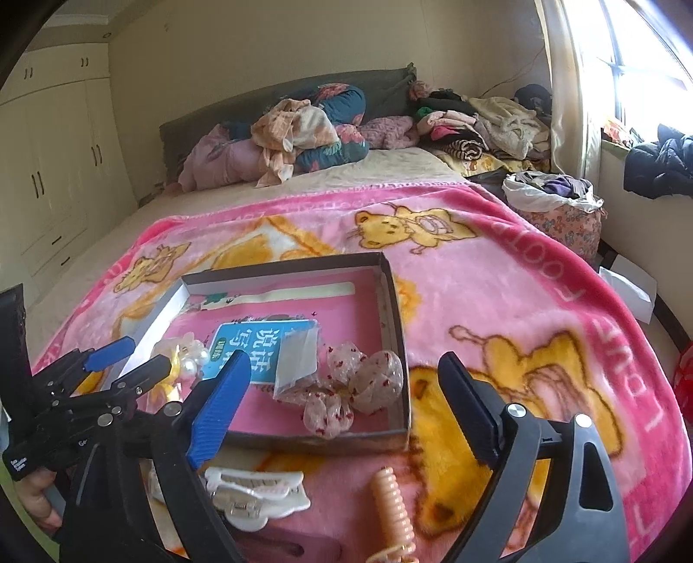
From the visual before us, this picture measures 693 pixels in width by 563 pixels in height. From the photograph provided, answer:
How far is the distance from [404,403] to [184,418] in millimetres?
131

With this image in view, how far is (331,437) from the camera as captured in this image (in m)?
0.142

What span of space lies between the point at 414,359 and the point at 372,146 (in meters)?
1.477

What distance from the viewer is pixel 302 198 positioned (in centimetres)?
67.0

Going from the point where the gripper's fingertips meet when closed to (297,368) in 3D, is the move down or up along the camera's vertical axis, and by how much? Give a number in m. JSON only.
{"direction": "down", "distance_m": 0.032}

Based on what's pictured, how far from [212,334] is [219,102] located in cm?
227.0

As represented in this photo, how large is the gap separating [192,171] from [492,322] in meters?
1.715

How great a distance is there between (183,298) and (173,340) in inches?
5.40

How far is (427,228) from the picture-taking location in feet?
1.486

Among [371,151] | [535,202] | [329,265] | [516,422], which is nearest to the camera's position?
[516,422]

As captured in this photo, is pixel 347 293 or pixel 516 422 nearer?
pixel 516 422

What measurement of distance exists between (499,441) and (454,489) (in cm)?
11.2

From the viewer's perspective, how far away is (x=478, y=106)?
1.292 meters

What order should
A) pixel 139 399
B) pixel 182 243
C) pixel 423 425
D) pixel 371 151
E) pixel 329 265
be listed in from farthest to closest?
pixel 371 151 > pixel 182 243 > pixel 329 265 > pixel 139 399 > pixel 423 425

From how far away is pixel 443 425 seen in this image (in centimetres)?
17.0

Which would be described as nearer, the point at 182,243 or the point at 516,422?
the point at 516,422

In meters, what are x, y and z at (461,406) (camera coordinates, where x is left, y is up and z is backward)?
(-0.046, -0.049, -0.090)

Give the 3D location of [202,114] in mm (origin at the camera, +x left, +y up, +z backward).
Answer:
(1179, 1407, -1648)

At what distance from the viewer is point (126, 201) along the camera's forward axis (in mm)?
2035

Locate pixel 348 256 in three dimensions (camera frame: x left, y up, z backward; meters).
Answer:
(-0.005, 0.035, -0.330)

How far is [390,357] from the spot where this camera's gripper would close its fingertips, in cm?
5.4

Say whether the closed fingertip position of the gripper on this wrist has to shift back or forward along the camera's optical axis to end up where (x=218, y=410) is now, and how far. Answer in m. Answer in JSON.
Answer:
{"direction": "back", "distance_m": 0.046}

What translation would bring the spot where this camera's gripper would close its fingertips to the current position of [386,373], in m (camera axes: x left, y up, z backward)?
(-0.026, -0.021, -0.035)

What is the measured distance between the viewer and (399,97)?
60.70 inches

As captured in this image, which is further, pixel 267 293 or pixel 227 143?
pixel 227 143

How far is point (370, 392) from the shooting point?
0.539ft

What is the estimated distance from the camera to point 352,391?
177mm
